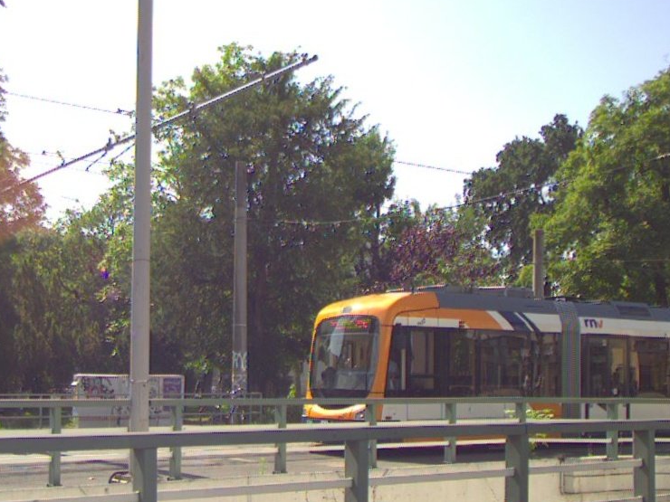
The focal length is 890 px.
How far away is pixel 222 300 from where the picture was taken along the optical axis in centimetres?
2935

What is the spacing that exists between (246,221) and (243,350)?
14.4ft

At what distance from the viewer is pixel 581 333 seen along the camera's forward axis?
22.0 m

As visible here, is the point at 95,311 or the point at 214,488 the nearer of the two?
the point at 214,488

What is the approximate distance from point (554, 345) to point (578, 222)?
2558 cm

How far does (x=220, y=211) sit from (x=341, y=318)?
11.1m

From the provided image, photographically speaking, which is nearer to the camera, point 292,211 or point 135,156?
point 135,156

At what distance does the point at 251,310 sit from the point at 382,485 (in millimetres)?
19372

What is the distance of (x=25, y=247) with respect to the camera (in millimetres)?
45223

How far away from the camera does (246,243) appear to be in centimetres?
2860

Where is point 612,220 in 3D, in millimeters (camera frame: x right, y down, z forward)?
(11704, -1098, 42463)

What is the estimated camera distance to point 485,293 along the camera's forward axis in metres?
19.9

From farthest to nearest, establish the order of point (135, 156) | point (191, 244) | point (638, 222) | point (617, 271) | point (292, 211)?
point (617, 271), point (638, 222), point (292, 211), point (191, 244), point (135, 156)

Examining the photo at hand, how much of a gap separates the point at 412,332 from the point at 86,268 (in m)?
36.7

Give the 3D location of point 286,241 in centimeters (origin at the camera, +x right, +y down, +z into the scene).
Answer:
(-157, -26, 2847)

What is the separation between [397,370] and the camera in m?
18.1

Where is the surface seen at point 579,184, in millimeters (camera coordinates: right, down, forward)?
(10986, -2787, 45352)

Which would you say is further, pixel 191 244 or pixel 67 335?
pixel 67 335

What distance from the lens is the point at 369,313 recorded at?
1797 cm

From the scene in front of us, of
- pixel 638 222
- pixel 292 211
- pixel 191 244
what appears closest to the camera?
pixel 191 244

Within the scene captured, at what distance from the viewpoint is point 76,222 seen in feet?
166

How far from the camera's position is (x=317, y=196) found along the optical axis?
28.2 meters

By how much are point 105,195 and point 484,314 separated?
3635cm
